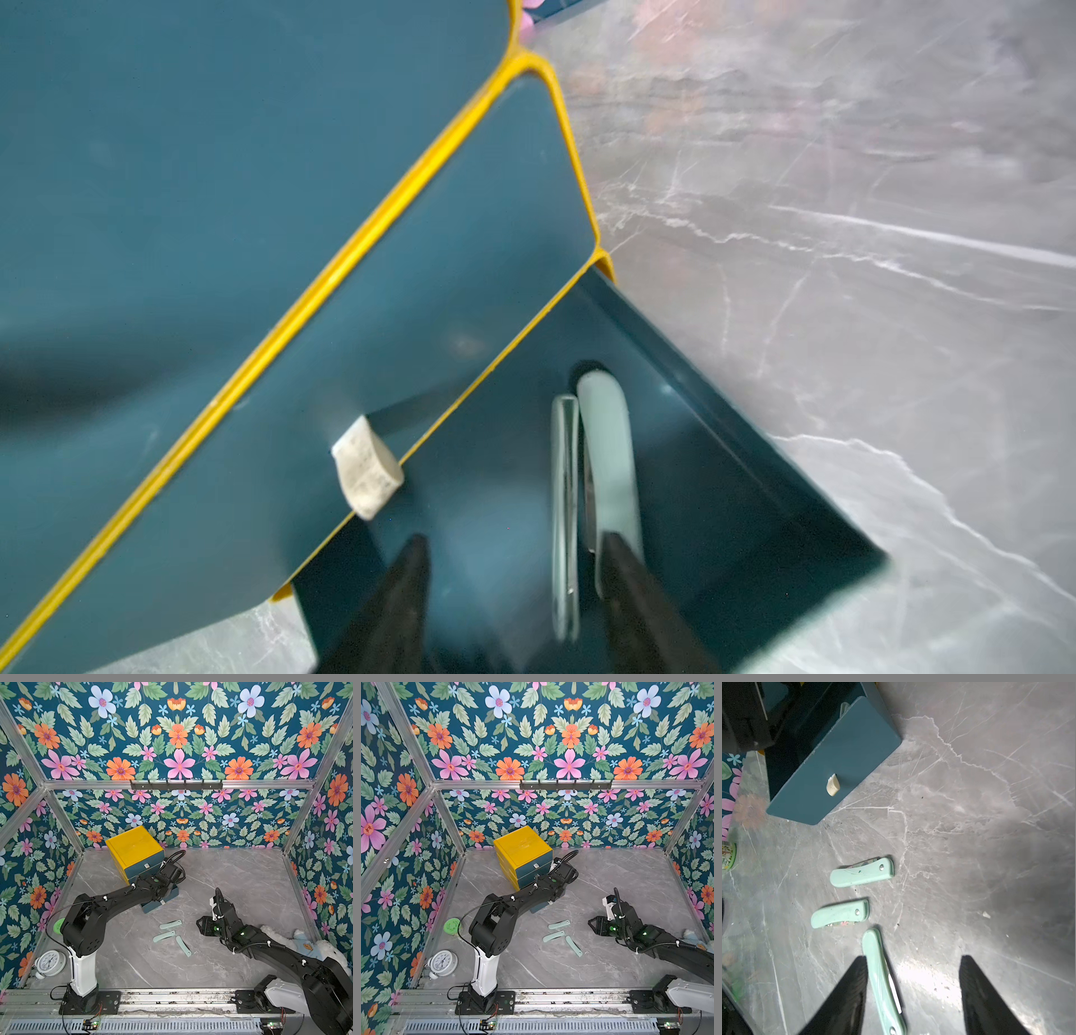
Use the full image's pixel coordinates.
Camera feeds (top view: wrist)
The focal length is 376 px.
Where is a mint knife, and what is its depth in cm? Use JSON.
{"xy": [606, 444], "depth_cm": 17.9}
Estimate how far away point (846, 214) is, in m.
0.178
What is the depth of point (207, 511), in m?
0.095
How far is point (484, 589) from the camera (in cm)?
19.7
